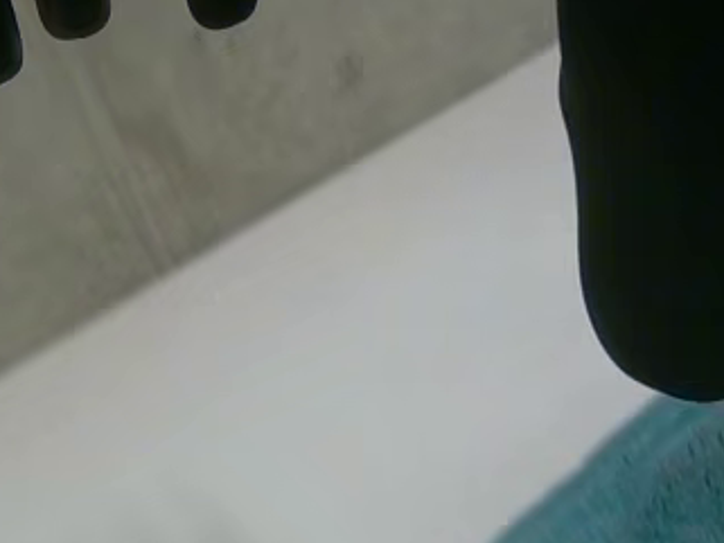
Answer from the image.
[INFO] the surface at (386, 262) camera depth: 615 millimetres
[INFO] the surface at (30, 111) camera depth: 611 millimetres
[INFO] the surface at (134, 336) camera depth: 621 millimetres
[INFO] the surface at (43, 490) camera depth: 497 millimetres
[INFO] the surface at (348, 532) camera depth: 411 millimetres
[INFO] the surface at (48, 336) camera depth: 644 millimetres
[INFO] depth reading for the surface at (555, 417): 434 millimetres
